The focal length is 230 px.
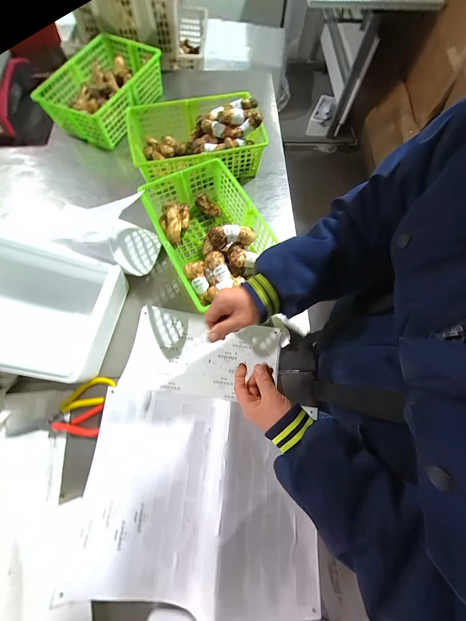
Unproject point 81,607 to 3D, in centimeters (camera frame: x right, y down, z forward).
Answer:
(-23.5, 46.3, 36.2)

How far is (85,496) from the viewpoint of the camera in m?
0.42

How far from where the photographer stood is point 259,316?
12.91 inches

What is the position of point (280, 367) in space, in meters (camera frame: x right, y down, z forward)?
(0.103, 0.126, 0.511)

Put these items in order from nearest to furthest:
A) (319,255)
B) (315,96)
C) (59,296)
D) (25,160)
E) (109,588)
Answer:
(319,255) < (109,588) < (59,296) < (25,160) < (315,96)

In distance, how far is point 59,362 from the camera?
0.47 meters

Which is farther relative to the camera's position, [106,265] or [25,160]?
[25,160]

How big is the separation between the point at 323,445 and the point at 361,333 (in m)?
0.17

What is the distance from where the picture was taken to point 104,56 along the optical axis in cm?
69.1

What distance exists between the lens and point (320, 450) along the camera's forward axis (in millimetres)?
254

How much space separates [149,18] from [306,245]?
857mm

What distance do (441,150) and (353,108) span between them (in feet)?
5.54

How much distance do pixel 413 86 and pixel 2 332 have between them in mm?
1734

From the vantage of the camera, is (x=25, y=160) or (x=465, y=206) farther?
(x=25, y=160)

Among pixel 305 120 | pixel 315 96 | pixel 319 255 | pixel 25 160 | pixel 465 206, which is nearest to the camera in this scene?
pixel 465 206

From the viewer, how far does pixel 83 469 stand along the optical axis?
432 mm

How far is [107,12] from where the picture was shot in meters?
0.64

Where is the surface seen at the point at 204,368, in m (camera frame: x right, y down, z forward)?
(-0.061, 0.124, 0.499)

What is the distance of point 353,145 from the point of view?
1605mm

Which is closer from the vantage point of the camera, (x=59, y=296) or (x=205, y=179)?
(x=59, y=296)

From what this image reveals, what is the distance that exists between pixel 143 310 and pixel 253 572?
1.656 feet

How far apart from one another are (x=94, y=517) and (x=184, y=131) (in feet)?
2.89

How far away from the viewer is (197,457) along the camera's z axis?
1.411 feet
